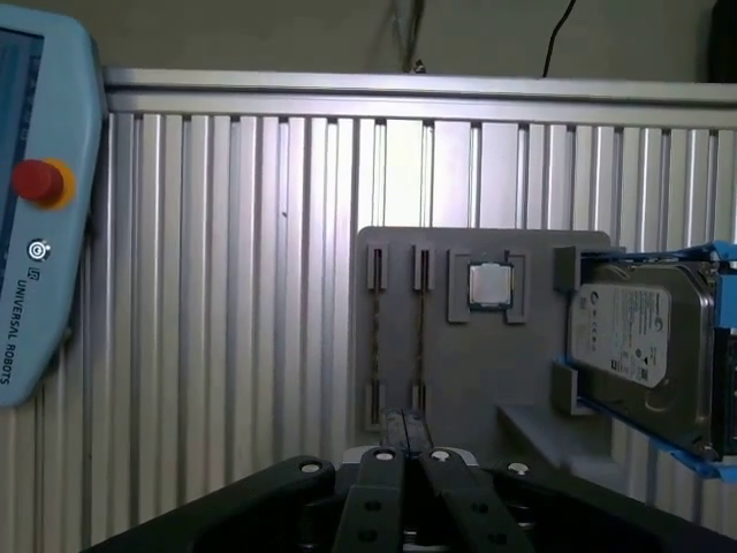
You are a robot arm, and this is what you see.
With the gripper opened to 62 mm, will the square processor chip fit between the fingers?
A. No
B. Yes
B. Yes
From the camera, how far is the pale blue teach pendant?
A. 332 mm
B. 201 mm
A. 332 mm
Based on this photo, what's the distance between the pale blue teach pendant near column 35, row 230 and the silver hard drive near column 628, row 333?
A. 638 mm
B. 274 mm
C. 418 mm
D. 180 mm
C. 418 mm
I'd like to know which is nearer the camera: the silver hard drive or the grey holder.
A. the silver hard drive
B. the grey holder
A. the silver hard drive
